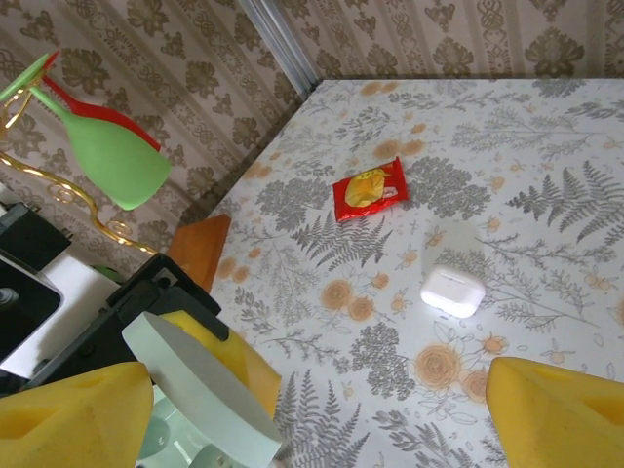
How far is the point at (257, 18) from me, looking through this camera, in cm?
74.0 centimeters.
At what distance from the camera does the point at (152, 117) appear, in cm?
68.0 centimeters.
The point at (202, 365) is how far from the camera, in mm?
106 millimeters.
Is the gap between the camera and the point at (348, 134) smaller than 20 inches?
No.
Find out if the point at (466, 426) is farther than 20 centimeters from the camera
Yes.
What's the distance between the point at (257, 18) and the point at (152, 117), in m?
0.286 meters.
